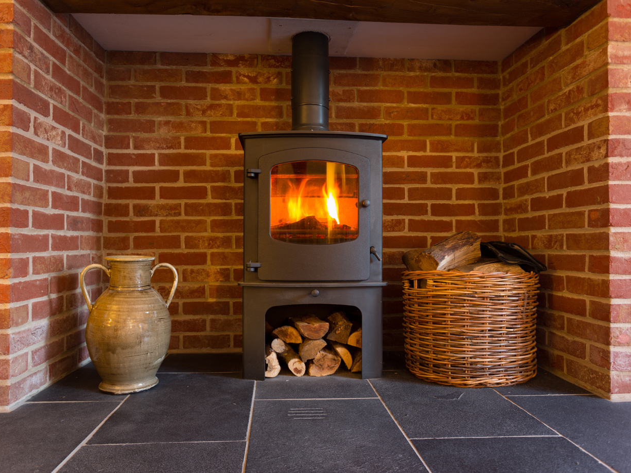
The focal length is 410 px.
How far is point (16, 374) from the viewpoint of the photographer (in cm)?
143

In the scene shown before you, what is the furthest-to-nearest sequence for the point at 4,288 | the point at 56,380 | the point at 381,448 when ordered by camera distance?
the point at 56,380, the point at 4,288, the point at 381,448

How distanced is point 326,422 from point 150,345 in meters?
0.76

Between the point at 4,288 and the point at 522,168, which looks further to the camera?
the point at 522,168

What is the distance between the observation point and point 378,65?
2296 mm

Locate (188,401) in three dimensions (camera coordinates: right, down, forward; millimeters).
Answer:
(-474, 614, 1510)

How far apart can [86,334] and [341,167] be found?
4.09ft

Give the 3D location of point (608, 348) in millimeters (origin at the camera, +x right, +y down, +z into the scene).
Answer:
(1087, 418, 1556)

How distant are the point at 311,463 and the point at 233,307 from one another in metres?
1.22

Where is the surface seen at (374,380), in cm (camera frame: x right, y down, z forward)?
(25, 62, 177)

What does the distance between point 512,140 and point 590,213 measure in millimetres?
725

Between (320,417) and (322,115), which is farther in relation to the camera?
(322,115)

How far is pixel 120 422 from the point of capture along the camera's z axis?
1.33 metres

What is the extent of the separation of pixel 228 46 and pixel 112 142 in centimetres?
80

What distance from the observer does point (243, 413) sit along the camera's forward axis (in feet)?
4.59

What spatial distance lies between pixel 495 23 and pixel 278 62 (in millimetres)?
1080

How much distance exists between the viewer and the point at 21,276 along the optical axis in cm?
146

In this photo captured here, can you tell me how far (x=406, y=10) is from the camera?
1.69m

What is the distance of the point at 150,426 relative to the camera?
1.30 metres

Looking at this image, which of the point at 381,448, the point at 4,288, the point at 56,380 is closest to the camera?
the point at 381,448

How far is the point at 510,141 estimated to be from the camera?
7.39 ft

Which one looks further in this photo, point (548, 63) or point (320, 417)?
point (548, 63)

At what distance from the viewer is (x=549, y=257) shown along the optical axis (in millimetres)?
1890
